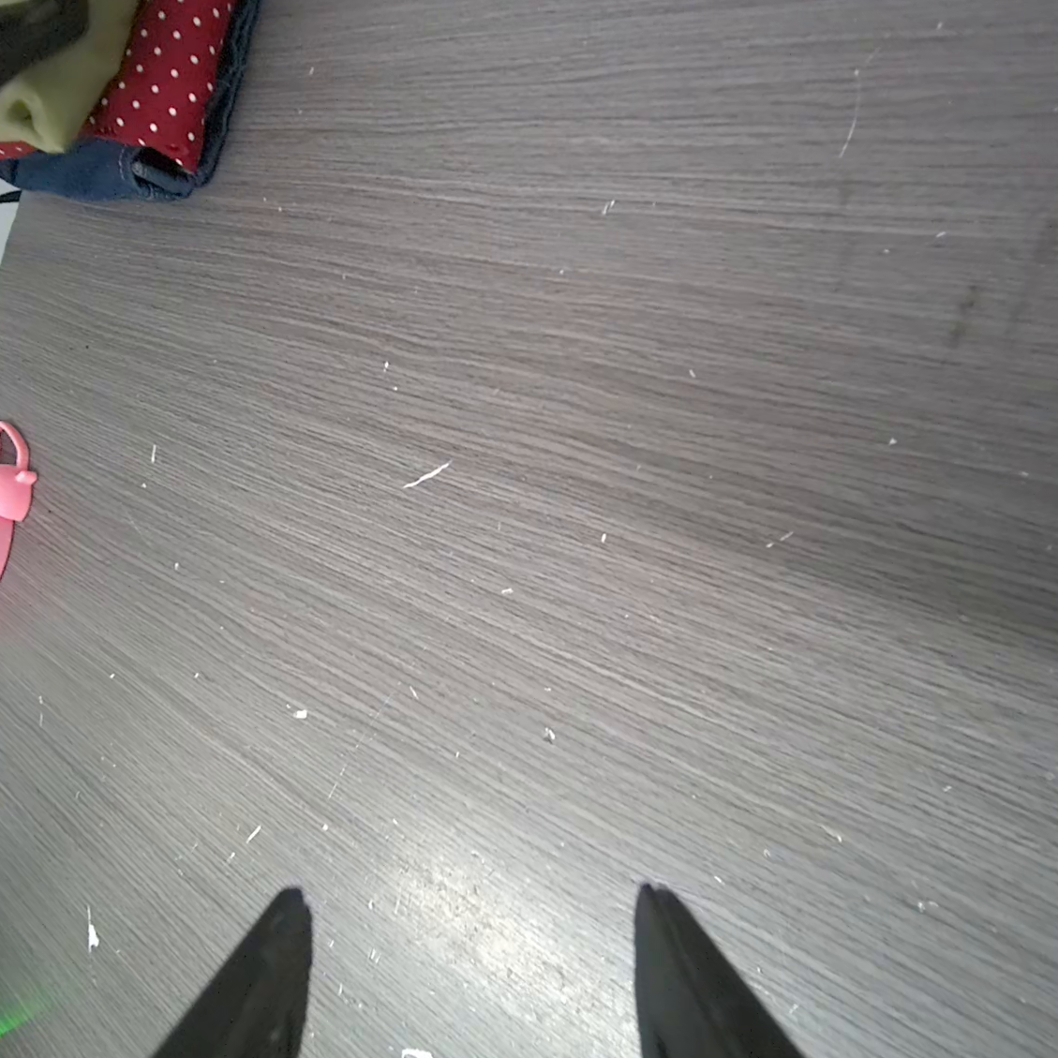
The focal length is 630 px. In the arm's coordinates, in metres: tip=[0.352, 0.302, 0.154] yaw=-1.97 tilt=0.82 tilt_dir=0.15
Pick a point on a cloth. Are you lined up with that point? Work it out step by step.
Cloth: pixel (37, 111)
Where the gripper would land if lowered vertically: (668, 795)
Gap right in the picture: about -0.251 m
Gap up in the picture: about 0.287 m
Picture right, in the arm's axes = (cos(yaw), sin(yaw)) = (cos(-1.97), sin(-1.97)) = (-0.389, -0.921)
Picture up, in the arm's axes = (-sin(yaw), cos(yaw)) = (0.921, -0.389)
Move = gap right * picture right + gap up * picture up = -0.251 * (-0.389, -0.921) + 0.287 * (0.921, -0.389) = (0.362, 0.120) m
New position = tip + move = (0.352, 0.302) + (0.362, 0.120) = (0.714, 0.422) m
Distance to move = sqrt(0.362^2 + 0.120^2) = 0.381 m
Lined up (within 0.02 m)? 0.381 >= 0.02, so no
